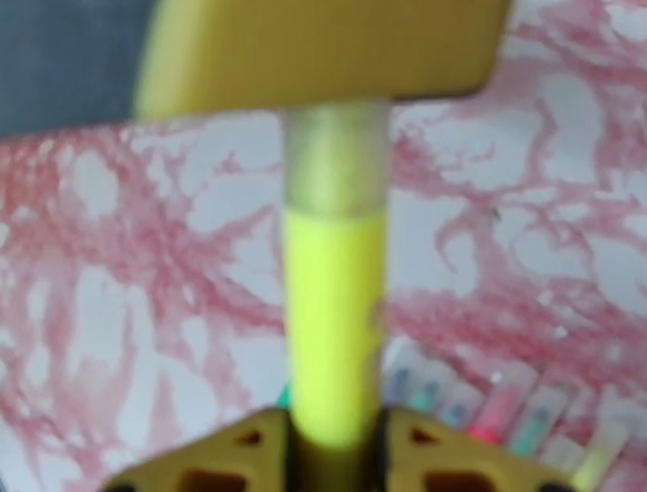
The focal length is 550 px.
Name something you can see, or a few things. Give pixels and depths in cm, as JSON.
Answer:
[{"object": "yellow pen", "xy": [337, 317], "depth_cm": 7.8}]

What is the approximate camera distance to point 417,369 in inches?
10.05

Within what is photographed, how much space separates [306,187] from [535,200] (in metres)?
0.23

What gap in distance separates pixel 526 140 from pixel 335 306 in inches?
9.67

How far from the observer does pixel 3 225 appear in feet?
1.40

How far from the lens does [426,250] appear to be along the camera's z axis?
0.28m

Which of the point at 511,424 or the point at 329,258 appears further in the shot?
the point at 511,424

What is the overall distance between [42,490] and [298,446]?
312 mm

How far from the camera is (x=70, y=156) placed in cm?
43.2

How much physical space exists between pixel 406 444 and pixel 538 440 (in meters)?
0.17

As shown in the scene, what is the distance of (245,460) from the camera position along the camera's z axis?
0.07 meters

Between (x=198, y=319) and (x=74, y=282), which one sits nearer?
(x=198, y=319)

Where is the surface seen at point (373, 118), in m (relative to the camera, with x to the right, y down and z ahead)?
(0.007, -0.017, 0.072)

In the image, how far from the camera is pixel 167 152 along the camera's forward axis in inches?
15.16

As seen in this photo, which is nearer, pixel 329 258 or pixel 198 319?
pixel 329 258

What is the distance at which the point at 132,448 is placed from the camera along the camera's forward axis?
289mm

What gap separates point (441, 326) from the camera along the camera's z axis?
26.0 centimetres

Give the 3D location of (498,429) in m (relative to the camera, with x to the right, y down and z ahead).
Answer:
(0.079, 0.087, 0.229)
